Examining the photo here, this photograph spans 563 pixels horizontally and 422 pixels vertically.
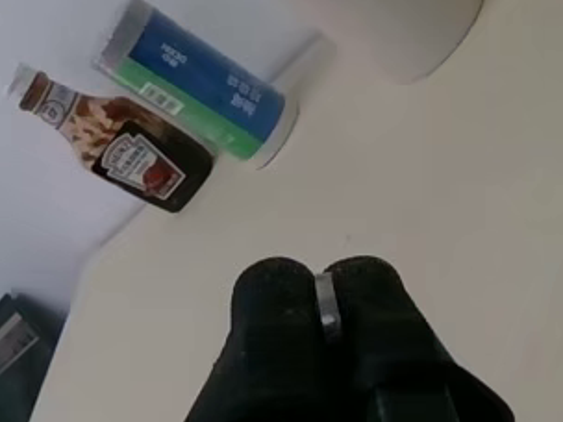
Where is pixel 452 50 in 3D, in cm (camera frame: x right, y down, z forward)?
(9.5, -8.9, 41.5)

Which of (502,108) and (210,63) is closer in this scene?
(502,108)

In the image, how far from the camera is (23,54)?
2.250 feet

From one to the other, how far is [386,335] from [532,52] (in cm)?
31.5

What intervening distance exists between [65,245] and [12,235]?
0.232 feet

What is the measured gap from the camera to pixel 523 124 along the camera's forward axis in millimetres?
335

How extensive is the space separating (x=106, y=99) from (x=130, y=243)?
19.3cm

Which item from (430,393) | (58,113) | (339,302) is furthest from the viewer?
(58,113)

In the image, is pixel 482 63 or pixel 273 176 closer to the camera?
pixel 482 63

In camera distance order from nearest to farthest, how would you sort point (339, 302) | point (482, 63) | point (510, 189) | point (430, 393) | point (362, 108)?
point (430, 393) < point (339, 302) < point (510, 189) < point (482, 63) < point (362, 108)

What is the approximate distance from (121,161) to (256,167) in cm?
15.7

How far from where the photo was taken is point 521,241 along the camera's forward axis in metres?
0.297

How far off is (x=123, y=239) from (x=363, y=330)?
0.767m

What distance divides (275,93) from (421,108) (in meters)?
0.168

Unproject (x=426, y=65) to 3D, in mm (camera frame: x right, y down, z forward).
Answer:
(82, -82, 421)

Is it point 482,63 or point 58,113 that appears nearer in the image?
point 482,63

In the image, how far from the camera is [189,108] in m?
0.536

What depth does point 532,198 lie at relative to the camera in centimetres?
30.4

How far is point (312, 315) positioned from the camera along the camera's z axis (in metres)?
0.084

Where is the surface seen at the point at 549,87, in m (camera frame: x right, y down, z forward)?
(0.119, -0.055, 0.333)

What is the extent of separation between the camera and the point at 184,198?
68.3 cm

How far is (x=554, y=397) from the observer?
0.245 meters

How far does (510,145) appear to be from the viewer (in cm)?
33.4
